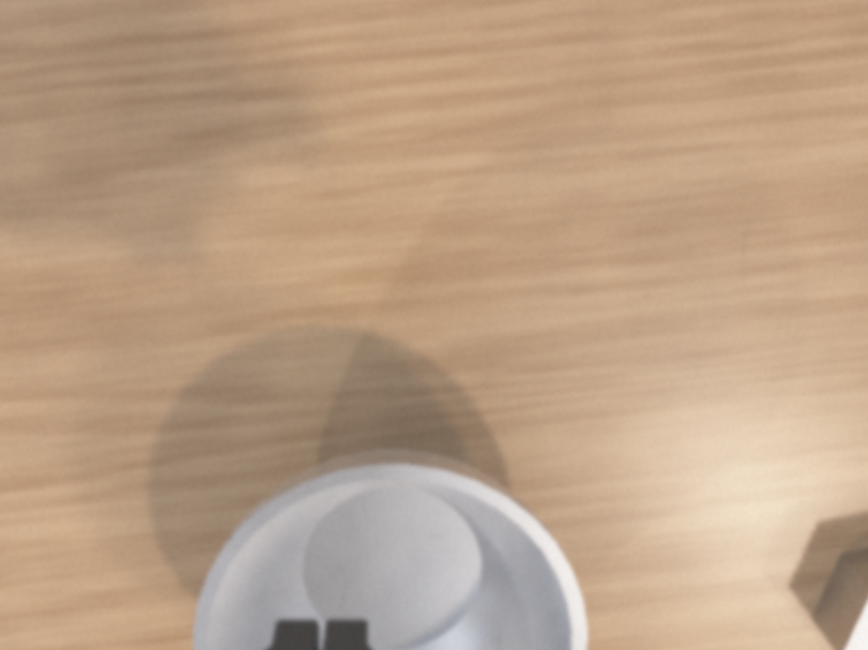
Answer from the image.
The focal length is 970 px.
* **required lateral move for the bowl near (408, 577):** Right
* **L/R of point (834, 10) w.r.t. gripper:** Right
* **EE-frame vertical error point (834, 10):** 98mm up
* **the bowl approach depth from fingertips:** 76mm
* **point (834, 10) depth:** 213mm
